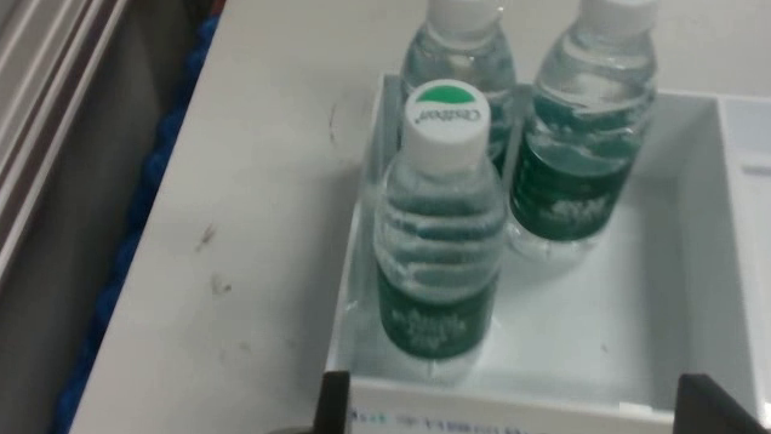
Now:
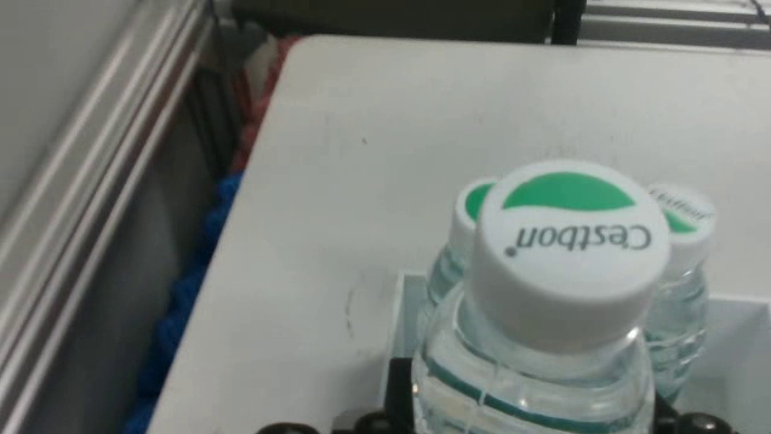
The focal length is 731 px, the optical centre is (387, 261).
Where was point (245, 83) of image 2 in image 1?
out of view
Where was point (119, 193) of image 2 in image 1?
[102, 23]
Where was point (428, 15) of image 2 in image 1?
out of view
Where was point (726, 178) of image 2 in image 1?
[694, 4]
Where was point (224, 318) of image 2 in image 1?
[213, 130]
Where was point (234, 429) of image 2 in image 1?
[227, 225]
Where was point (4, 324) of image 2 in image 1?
[0, 140]
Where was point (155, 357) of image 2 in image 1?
[145, 190]
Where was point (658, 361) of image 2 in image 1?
[608, 132]
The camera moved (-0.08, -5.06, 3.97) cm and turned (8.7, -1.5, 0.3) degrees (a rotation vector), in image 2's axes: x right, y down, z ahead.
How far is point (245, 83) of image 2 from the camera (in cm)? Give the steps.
In image 1: out of view, so can't triangulate
Depth ≈ 102.4 cm
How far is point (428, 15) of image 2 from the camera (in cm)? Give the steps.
In image 1: out of view, so can't triangulate
Depth ≈ 80.4 cm
